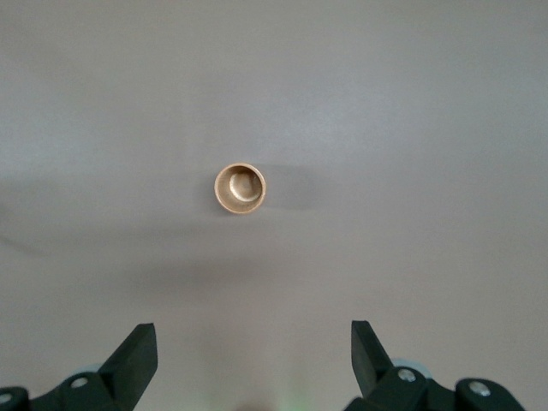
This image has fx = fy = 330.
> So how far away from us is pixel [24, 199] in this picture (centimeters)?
65
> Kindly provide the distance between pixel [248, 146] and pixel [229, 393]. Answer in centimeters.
52
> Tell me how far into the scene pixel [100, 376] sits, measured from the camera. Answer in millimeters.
111
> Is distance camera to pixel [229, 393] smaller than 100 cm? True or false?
true
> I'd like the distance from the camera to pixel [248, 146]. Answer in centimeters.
64
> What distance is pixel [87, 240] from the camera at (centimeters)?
66
